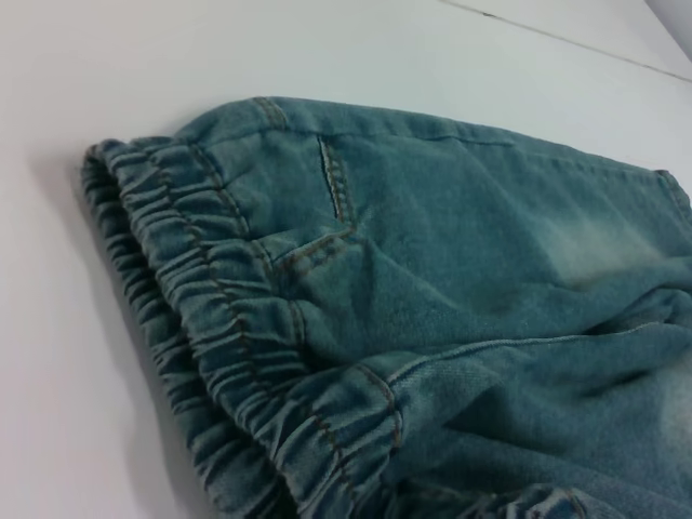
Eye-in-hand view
**Question:** Looking at this photo, what's the depth of the waist near (x=216, y=323)?
A: 13 cm
B: 33 cm
C: 21 cm
D: 52 cm
**Answer:** C

**Question:** camera to the spot at pixel (x=233, y=213) distance pls
A: 12 cm
B: 24 cm
C: 49 cm
**Answer:** B

**Question:** Please determine how far apart the spot at pixel (x=233, y=213) and the spot at pixel (x=534, y=300) are.
A: 28 cm
B: 20 cm
C: 14 cm
**Answer:** C

